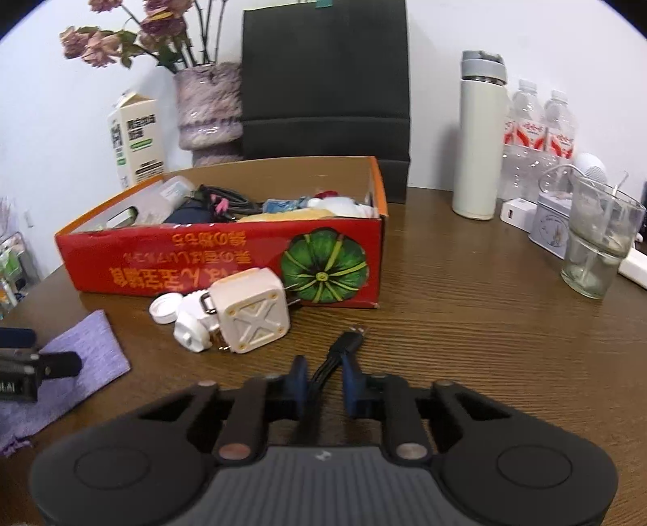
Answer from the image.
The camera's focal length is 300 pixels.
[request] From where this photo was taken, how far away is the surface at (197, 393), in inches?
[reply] 3.2 inches.
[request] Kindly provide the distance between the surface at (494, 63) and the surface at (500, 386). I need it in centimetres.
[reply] 35.6 centimetres.
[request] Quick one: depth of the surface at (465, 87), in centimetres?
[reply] 28.1 centimetres.
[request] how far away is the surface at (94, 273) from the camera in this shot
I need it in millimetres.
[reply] 230 millimetres.
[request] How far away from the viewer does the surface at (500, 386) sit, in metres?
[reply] 0.150 metres.
